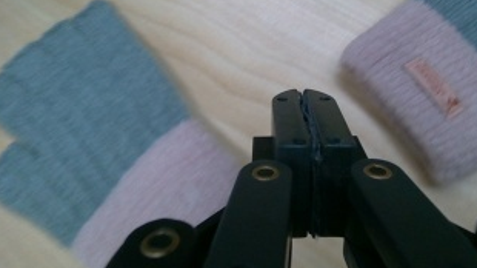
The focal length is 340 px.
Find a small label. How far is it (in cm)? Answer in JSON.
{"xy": [422, 73], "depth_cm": 17.3}
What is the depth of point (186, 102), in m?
0.183
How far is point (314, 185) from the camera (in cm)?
7.9
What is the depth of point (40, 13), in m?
0.209
